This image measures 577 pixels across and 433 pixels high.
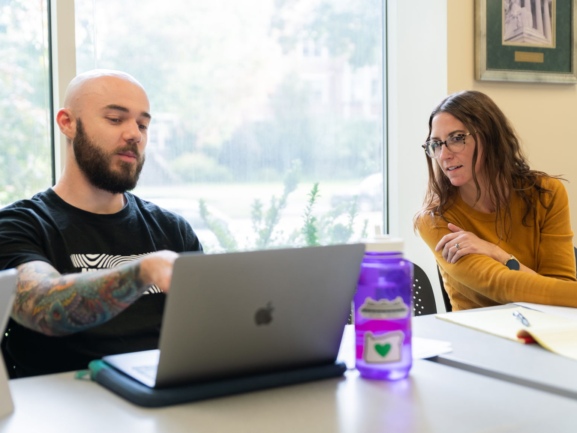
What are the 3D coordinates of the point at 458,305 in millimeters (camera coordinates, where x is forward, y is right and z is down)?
(1901, 532, 280)

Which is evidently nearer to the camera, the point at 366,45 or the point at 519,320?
the point at 519,320

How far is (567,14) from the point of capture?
270cm

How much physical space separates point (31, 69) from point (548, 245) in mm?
1806

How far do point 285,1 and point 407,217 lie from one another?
1095 mm

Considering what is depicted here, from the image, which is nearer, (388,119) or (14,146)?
(14,146)

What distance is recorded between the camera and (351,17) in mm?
2774

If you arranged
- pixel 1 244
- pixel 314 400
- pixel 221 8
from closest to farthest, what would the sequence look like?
pixel 314 400 → pixel 1 244 → pixel 221 8

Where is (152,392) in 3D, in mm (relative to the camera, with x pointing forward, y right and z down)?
(828, -183, 238)

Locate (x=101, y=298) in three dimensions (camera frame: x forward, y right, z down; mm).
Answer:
(1000, -305, 133)

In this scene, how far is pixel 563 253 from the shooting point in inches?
73.9

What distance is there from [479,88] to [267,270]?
6.65 ft

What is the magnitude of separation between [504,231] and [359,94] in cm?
111

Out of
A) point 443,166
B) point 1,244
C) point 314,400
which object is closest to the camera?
point 314,400

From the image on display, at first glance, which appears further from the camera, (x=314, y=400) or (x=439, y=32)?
(x=439, y=32)

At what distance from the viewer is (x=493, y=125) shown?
6.65ft

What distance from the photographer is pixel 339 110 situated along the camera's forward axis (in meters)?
2.78

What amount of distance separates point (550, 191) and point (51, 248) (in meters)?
1.53

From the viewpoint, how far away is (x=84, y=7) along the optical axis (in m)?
2.19

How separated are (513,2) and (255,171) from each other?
4.28 feet

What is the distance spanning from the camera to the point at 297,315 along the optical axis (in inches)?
34.3

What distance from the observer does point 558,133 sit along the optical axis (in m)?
2.76

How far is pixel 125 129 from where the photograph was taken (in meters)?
1.59
